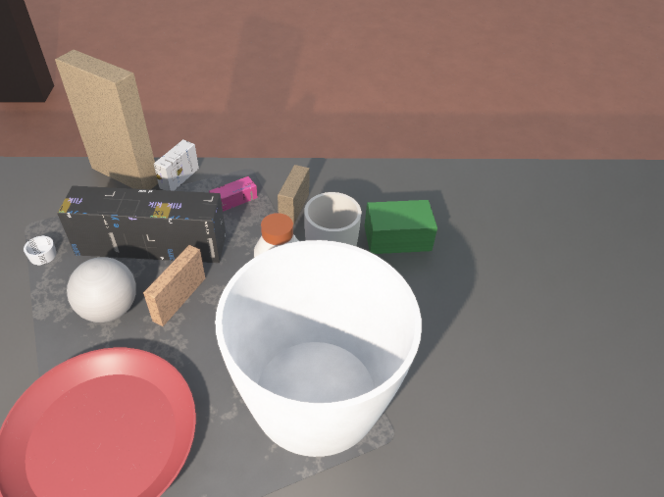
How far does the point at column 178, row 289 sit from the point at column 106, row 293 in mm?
approximately 72 mm
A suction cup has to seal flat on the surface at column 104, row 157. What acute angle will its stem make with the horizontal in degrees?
approximately 0 deg
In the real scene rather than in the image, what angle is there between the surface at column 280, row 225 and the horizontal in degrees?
approximately 0 deg
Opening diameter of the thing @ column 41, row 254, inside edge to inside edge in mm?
approximately 27 mm
